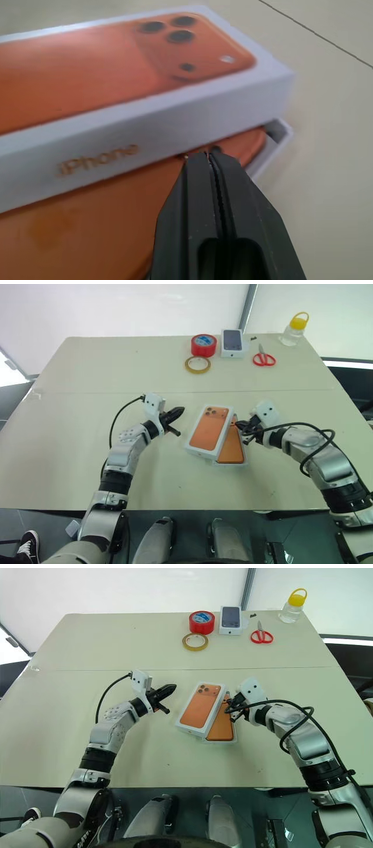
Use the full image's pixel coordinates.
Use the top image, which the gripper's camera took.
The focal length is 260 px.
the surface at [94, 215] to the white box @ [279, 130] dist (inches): 4.0
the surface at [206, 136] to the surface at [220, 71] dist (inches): 1.2
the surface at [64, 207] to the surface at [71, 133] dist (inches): 1.2
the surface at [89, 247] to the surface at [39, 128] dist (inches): 1.9
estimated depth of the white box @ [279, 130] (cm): 14.1
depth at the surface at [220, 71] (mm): 118
